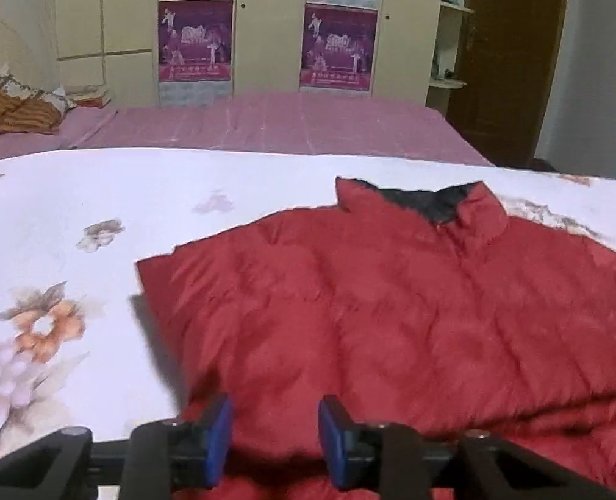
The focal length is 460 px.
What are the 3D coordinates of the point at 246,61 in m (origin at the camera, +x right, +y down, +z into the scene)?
(-0.290, -0.936, 2.105)

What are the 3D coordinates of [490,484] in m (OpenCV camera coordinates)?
(0.034, 0.042, 0.071)

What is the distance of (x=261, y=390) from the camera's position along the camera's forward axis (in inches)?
7.73

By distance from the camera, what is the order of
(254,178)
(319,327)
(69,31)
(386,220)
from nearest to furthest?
1. (319,327)
2. (386,220)
3. (254,178)
4. (69,31)

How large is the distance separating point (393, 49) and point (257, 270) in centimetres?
218.9

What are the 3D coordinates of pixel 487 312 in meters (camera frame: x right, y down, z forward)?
(0.118, 0.039, 0.283)

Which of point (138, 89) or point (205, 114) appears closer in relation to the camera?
point (205, 114)

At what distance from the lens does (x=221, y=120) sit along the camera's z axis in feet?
4.851

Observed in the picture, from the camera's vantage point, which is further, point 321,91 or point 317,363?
point 321,91

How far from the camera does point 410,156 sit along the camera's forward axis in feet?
4.312

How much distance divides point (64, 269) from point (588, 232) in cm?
54.3

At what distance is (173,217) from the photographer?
396 millimetres

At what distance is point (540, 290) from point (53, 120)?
5.234 feet

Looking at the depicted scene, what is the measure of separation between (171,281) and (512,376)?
0.661 ft

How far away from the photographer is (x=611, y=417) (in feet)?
0.690

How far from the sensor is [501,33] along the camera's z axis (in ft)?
8.308

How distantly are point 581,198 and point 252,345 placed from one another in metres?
0.554

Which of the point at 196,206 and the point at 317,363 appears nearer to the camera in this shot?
the point at 317,363

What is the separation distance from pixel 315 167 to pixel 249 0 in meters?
1.832

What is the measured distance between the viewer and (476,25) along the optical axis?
2.497 m

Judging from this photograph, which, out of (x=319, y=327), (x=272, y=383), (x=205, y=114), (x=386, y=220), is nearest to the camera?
(x=272, y=383)

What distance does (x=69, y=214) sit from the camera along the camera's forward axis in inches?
14.99

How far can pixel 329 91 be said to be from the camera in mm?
2242
